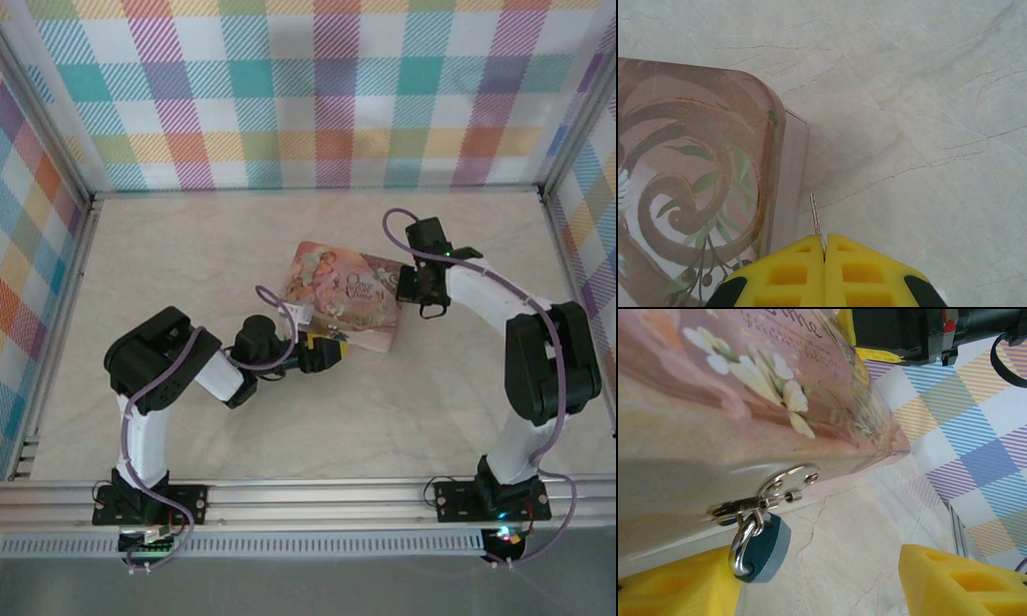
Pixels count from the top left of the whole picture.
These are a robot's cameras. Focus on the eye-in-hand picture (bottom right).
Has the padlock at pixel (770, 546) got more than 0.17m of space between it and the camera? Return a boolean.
False
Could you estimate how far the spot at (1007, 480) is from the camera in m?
0.565m.
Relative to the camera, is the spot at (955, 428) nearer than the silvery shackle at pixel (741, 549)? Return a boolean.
False
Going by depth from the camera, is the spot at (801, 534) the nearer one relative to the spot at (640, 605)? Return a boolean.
False
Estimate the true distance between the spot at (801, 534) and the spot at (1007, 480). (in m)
0.592m.
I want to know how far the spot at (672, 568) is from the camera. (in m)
0.071m.
